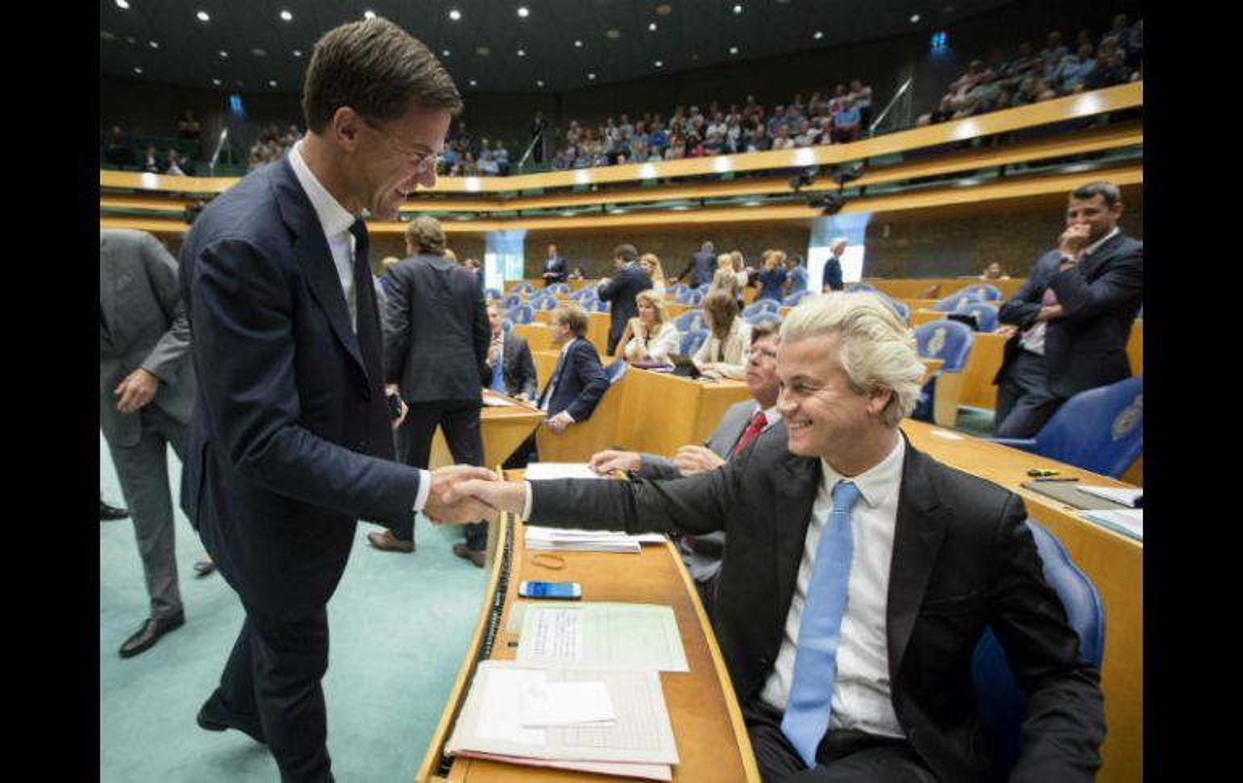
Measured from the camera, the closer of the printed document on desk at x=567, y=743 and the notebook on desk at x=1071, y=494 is the printed document on desk.
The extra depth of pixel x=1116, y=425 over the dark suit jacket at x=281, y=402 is 124 cm.
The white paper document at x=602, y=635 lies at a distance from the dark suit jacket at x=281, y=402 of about 69 cm.
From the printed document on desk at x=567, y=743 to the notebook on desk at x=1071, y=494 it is 155 cm.
